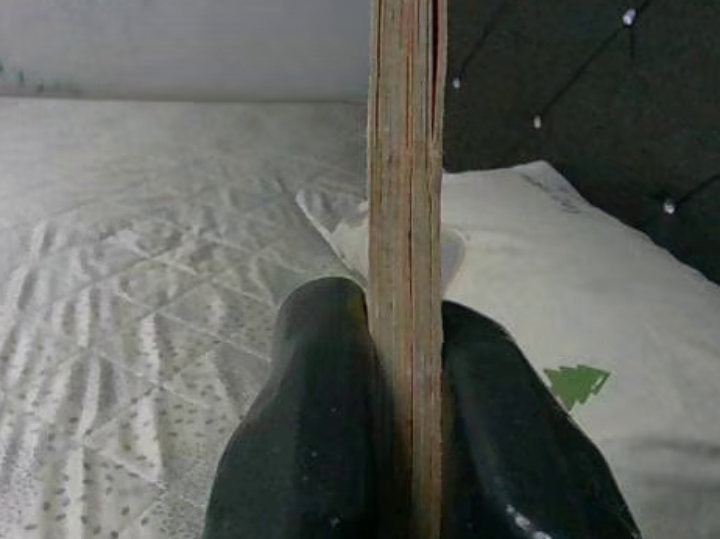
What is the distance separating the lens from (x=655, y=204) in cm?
78.0

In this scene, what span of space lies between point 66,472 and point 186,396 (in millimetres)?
133

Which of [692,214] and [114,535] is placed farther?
[692,214]

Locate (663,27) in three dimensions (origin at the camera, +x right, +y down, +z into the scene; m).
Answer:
(0.360, -0.287, 0.755)

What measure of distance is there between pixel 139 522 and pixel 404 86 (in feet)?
1.642

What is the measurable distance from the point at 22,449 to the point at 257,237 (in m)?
0.466

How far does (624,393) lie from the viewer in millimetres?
504

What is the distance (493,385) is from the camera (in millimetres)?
69

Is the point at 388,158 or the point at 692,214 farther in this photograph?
the point at 692,214

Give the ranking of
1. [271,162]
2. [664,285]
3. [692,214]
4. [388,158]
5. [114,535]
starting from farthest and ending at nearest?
[271,162], [692,214], [664,285], [114,535], [388,158]

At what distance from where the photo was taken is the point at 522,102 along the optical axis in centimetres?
100.8

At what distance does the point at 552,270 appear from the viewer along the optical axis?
0.617 meters

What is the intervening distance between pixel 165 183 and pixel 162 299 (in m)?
0.357

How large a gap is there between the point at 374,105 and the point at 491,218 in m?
0.631

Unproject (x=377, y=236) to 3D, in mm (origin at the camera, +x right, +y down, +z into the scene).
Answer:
(2, -4, 83)

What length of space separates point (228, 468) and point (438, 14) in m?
0.067

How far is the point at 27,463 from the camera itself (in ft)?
1.739

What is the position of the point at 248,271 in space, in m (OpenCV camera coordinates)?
(-0.149, 0.004, 0.850)

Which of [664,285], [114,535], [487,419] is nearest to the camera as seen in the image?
[487,419]

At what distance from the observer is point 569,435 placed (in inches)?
2.56

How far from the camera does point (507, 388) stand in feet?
0.223

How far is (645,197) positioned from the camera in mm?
792

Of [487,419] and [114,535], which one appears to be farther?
[114,535]
